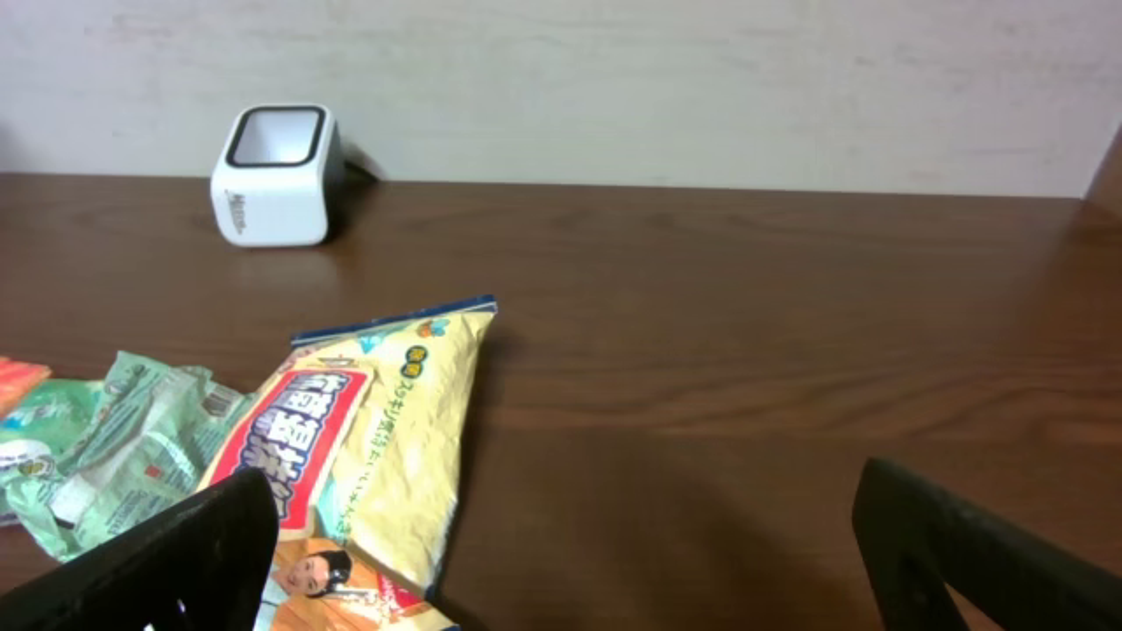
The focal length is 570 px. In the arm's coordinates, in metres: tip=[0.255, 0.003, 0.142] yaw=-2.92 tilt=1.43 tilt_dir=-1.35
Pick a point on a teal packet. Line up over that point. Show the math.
Teal packet: at (165, 414)
Spot straight below the gripper: below the image
Gap right in the image ≈ -0.184 m
Gap up in the image ≈ 0.136 m
Image right, in the arm's axes = (cos(yaw), sin(yaw)) = (cos(-2.92), sin(-2.92)) = (-0.976, -0.220)
Image up, in the arm's axes = (-sin(yaw), cos(yaw)) = (0.220, -0.976)
Move = gap right × image right + gap up × image up = -0.184 × (-0.976, -0.220) + 0.136 × (0.220, -0.976) = (0.210, -0.092) m
Goal = tip + move = (0.255, 0.003) + (0.210, -0.092) = (0.465, -0.089) m
Distance to move = √(0.210² + (-0.092)²) = 0.229 m
Lined up before moving (within 0.02 m)? 0.229 ≥ 0.02, so no
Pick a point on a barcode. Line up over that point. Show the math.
Barcode: at (220, 400)
Spot straight below the gripper: below the image
Gap right in the image ≈ -0.175 m
Gap up in the image ≈ 0.160 m
Image right, in the arm's axes = (cos(yaw), sin(yaw)) = (cos(-2.92), sin(-2.92)) = (-0.976, -0.220)
Image up, in the arm's axes = (-sin(yaw), cos(yaw)) = (0.220, -0.976)
Move = gap right × image right + gap up × image up = -0.175 × (-0.976, -0.220) + 0.160 × (0.220, -0.976) = (0.206, -0.118) m
Goal = tip + move = (0.255, 0.003) + (0.206, -0.118) = (0.461, -0.115) m
Distance to move = √(0.206² + (-0.118)²) = 0.237 m
Lined up before moving (within 0.02 m)? 0.237 ≥ 0.02, so no
